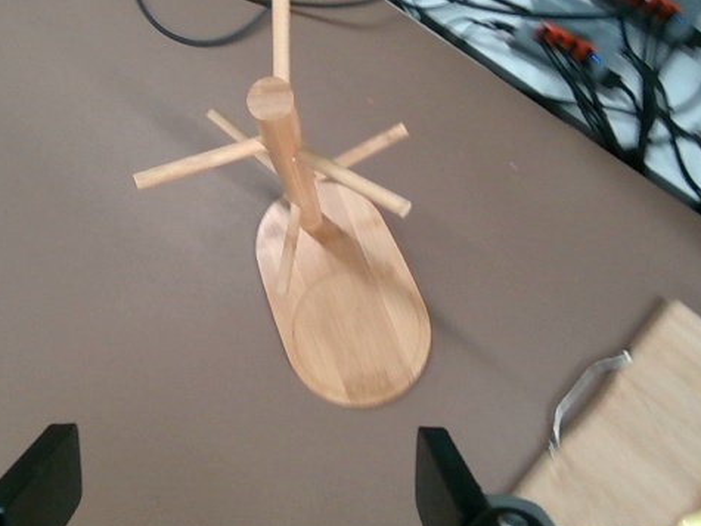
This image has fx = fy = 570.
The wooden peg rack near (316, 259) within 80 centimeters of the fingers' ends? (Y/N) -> Y.
